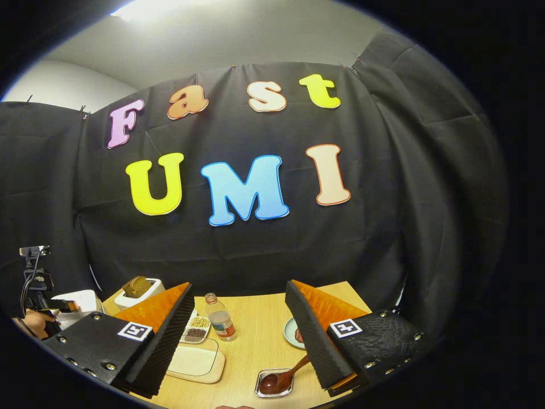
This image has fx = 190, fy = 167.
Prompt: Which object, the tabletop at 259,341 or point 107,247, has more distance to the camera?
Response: point 107,247

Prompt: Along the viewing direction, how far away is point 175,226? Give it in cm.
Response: 70.8

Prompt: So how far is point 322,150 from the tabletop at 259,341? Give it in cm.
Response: 83.9

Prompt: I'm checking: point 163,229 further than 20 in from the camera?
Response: yes

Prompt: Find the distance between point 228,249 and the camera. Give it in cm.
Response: 72.8

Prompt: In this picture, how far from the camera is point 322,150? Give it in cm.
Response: 76.4

